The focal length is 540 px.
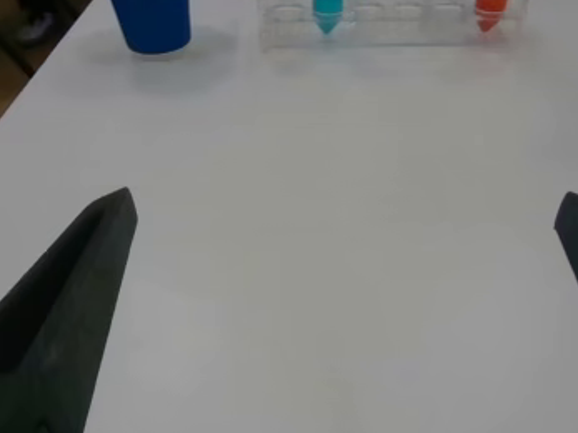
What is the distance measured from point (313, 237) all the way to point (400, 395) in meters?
0.12

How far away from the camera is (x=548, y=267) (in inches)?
12.42

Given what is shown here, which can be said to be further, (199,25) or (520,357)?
(199,25)

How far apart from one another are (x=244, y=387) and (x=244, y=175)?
167 mm

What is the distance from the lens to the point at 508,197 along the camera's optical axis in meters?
0.36

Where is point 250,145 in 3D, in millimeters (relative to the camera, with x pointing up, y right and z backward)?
(54, -29, -415)

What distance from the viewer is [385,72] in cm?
49.3

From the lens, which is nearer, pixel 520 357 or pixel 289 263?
pixel 520 357

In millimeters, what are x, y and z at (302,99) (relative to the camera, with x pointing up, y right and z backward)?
(100, 12, -461)

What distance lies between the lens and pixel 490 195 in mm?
364

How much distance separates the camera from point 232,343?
0.28 metres

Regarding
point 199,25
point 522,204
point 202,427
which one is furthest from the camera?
point 199,25

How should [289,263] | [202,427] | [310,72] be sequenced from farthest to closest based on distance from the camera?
[310,72] → [289,263] → [202,427]

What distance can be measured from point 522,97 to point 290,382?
1.095 feet

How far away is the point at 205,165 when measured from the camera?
1.302ft

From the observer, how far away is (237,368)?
0.27 meters

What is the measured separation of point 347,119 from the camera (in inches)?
17.21

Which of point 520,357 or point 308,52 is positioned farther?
point 308,52

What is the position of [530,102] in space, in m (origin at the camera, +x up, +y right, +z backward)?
(0.097, 0.205, -0.452)

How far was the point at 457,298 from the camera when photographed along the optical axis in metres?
0.30

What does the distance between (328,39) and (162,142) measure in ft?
0.74

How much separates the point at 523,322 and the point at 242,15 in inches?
17.77

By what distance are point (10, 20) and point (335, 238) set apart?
254.2cm
